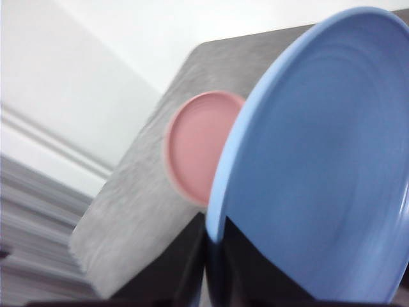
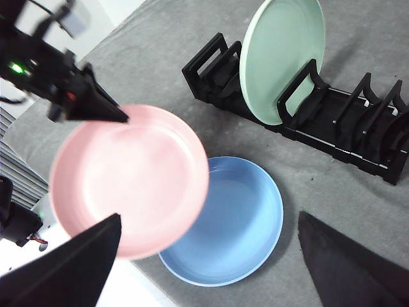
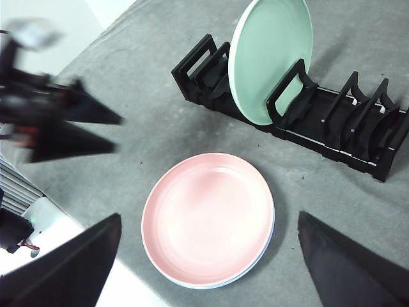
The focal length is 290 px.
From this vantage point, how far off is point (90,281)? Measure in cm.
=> About 9.7 cm.
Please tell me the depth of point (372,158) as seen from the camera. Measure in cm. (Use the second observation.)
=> I'd estimate 39.6 cm.
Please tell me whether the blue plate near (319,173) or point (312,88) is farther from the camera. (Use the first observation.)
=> The blue plate near (319,173), it's more distant.
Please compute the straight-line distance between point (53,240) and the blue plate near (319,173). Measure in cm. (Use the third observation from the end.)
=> About 165.5 cm.
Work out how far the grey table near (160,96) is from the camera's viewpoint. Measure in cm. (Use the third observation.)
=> About 65.2 cm.
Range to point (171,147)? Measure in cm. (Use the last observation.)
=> The depth is 55.9 cm.
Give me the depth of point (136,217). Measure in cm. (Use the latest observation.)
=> The depth is 49.4 cm.
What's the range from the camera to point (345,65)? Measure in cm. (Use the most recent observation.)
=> It's about 53.4 cm away.
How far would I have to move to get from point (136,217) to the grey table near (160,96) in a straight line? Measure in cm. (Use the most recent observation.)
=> Around 28.5 cm.
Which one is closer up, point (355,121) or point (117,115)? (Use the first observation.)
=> Point (355,121), by the look of it.
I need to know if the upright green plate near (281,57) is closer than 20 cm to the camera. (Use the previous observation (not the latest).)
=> No.
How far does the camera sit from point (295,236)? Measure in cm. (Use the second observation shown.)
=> The depth is 39.6 cm.
